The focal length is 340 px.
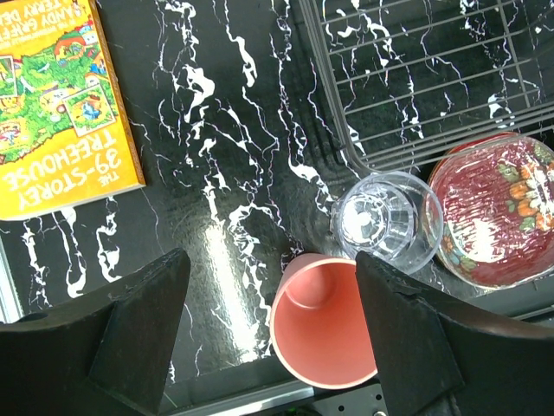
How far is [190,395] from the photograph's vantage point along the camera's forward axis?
35.7cm

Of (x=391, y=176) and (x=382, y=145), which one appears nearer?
(x=391, y=176)

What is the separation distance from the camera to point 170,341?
12.1 centimetres

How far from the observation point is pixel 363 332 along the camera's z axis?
0.25 metres

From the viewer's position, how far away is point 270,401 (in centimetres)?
35.1

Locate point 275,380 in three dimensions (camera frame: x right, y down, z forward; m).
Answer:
(-0.003, 0.181, 0.360)

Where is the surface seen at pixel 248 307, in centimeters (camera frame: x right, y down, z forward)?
(-3.1, 9.9, 34.9)

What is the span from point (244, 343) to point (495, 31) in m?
0.42

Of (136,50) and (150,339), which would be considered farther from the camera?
(136,50)

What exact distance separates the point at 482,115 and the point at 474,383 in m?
0.37

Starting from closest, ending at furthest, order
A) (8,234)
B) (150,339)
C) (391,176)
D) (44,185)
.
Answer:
(150,339)
(391,176)
(44,185)
(8,234)

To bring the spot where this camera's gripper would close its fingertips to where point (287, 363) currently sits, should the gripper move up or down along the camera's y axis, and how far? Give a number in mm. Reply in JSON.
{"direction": "down", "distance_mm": 81}

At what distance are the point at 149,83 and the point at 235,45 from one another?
9.7 cm

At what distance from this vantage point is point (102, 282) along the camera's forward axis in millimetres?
345

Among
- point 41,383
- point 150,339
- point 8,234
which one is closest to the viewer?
point 41,383

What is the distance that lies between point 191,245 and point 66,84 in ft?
0.64

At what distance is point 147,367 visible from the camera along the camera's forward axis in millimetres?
99

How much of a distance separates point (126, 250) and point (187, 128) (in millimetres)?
139

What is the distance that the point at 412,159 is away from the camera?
35.2 centimetres

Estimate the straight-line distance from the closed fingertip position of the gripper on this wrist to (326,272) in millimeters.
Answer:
207

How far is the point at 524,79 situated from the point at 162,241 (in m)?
0.42

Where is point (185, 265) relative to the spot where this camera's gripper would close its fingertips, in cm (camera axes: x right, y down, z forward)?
(-3.7, 0.3, -0.8)

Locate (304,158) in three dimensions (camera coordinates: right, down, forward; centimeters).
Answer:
(2.7, -5.5, 34.9)

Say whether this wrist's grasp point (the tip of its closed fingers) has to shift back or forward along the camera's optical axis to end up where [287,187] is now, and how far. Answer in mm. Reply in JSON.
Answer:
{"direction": "forward", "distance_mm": 200}

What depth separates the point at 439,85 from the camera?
1.152ft

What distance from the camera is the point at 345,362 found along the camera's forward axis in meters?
0.24

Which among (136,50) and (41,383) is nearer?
(41,383)
